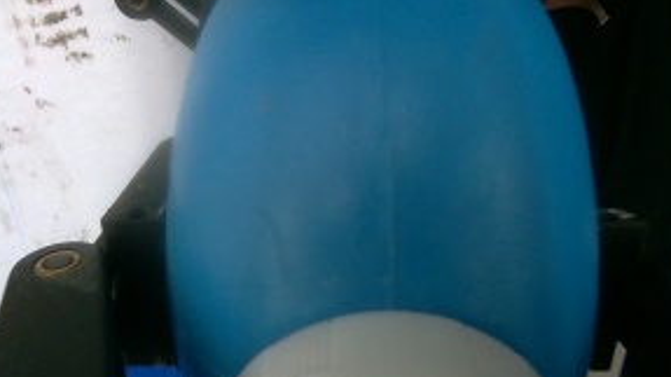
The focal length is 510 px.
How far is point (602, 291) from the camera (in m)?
0.077
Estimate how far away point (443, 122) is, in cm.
6.5
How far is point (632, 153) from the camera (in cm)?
35.9
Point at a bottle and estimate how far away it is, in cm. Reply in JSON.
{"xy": [377, 129], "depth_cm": 6.5}
